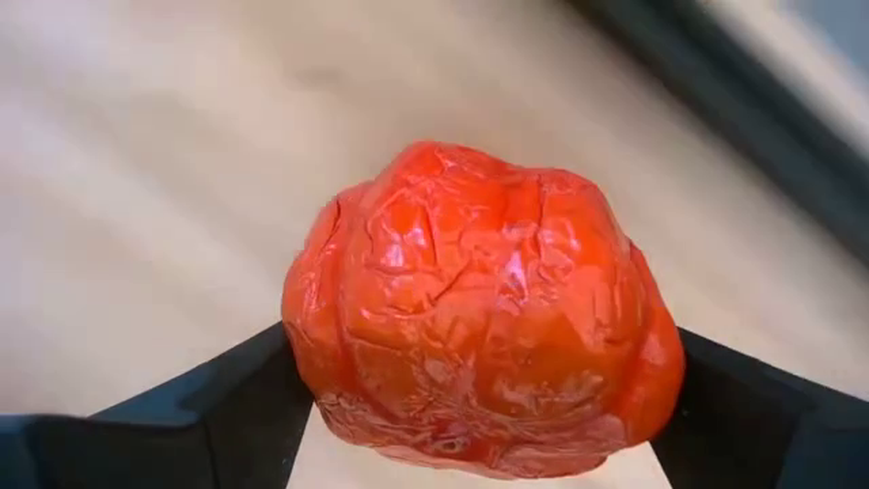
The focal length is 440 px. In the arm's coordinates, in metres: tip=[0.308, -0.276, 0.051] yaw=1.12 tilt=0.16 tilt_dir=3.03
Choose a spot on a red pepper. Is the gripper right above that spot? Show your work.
Red pepper: pixel (474, 313)
Spot straight below the gripper: (473, 323)
Offset right in the image ≈ -0.002 m
Offset up in the image ≈ 0.018 m
Image right, in the arm's axes = (cos(yaw), sin(yaw)) = (cos(1.12), sin(1.12)) = (0.436, 0.900)
Image up, in the arm's axes = (-sin(yaw), cos(yaw)) = (-0.900, 0.436)
Move = offset right × image right + offset up × image up = -0.002 × (0.436, 0.900) + 0.018 × (-0.900, 0.436) = (-0.017, 0.006) m
New position = tip + move = (0.308, -0.276) + (-0.017, 0.006) = (0.291, -0.270) m
Length of the move = √((-0.017)² + 0.006²) = 0.018 m
Lined up (within 0.02 m)? 0.018 < 0.02, so yes
